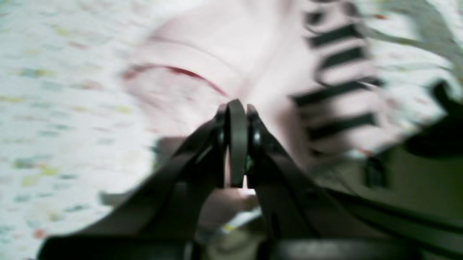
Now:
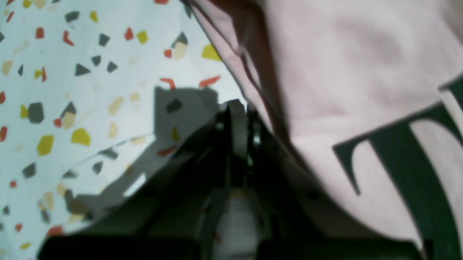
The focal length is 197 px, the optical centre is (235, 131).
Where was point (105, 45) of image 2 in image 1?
[69, 117]
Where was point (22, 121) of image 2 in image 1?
[24, 169]
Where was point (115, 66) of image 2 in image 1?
[76, 127]
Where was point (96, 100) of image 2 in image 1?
[68, 148]
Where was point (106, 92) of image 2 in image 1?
[73, 142]
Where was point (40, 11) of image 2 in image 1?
[27, 106]
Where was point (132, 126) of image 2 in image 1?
[90, 157]
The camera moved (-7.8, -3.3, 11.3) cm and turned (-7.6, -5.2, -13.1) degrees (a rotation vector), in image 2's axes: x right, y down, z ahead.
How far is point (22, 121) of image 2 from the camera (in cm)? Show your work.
In image 1: (24, 169)
Lens distortion: too large to triangulate
Depth by eye ≈ 12.8 cm
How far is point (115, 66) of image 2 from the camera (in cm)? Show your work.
In image 1: (76, 127)
Lens distortion: small
Without the rotation = (76, 127) rotated by (7.6, 5.2, 13.1) degrees = (108, 69)
Parallax in x = 108 − 115 = -7 px, too small to triangulate
Depth by eye ≈ 12.2 cm
